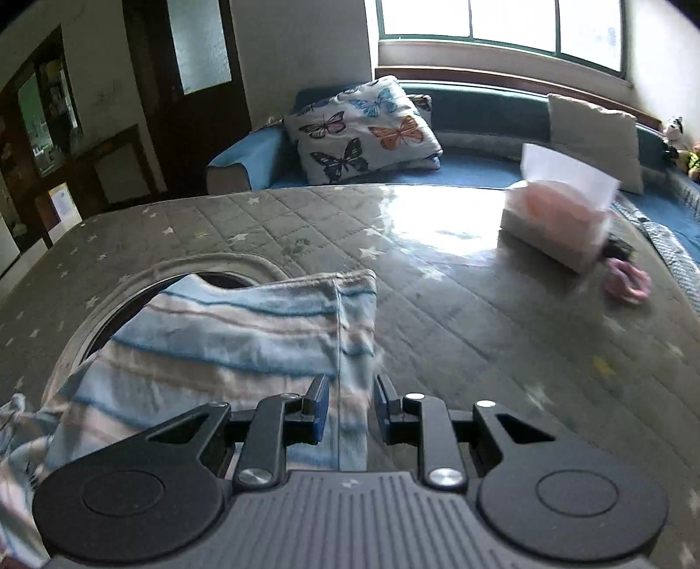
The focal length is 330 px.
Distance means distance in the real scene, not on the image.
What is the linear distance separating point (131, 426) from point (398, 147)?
4.518 ft

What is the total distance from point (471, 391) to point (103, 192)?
128.11 inches

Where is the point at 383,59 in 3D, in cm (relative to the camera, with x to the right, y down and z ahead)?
(24.1, -171.8, 182.1)

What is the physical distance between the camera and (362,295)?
0.955 feet

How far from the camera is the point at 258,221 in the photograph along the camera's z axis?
437 mm

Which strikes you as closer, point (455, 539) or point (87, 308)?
point (455, 539)

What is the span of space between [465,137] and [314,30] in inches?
40.85

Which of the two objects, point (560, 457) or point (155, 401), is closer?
point (560, 457)

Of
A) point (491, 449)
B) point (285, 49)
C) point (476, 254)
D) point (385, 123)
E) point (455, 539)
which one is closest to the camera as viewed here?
point (455, 539)

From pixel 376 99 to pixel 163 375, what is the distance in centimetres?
149.1

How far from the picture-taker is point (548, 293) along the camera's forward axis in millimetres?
278

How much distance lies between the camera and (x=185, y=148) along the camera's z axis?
2081mm

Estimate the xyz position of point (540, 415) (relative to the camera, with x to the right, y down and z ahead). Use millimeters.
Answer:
(135, 79, 192)

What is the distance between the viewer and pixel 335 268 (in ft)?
1.100

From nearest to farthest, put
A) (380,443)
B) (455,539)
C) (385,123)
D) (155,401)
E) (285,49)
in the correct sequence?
(455,539) → (380,443) → (155,401) → (385,123) → (285,49)

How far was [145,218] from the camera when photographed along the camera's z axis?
20.58 inches

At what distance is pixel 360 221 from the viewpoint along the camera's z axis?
1.323 ft

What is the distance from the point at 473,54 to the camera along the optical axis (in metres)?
1.664

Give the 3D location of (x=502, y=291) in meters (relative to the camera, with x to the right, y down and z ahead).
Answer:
(0.146, -0.012, 0.287)

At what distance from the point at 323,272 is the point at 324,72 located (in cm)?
172.8

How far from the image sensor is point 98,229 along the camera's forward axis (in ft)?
1.768

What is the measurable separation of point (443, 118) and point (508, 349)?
1.606 metres
